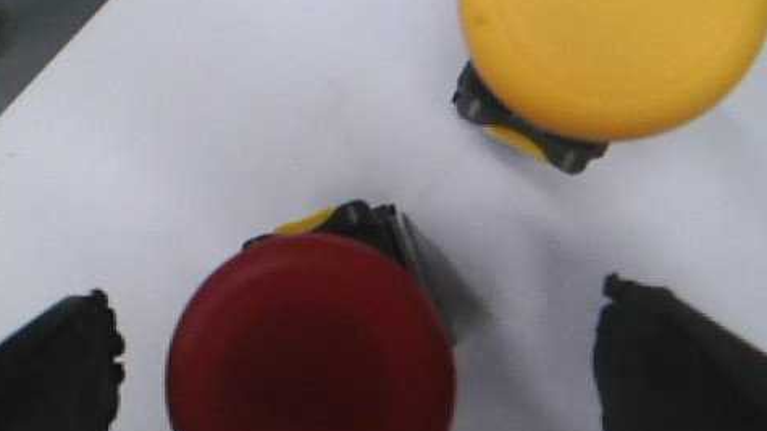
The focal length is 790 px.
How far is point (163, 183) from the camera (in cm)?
18.3
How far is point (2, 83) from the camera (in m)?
0.98
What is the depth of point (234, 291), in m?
0.10
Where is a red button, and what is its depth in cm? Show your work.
Pixel: (312, 362)
Edge pixels: (167, 383), (454, 383)
Size in pixels = 454 - 167 = 287 px
Real size: about 3.7 cm
Distance from the camera = focal length * real size / size in pixels = 790 * 3.7 / 287 = 10.2 cm
